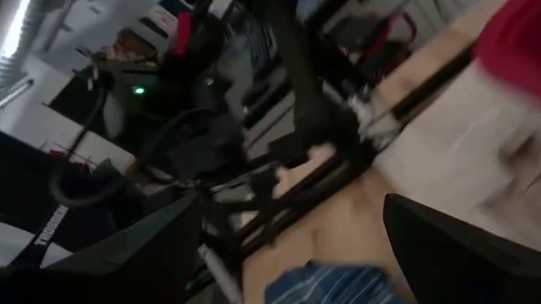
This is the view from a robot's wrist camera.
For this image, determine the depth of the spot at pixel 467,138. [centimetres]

38.3 cm

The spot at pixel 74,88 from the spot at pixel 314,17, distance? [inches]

123.5 in

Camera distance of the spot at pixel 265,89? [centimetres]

93.1 cm

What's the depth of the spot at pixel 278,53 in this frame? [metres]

0.538 m

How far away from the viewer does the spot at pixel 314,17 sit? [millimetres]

766 mm

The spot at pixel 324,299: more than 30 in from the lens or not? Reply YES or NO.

NO

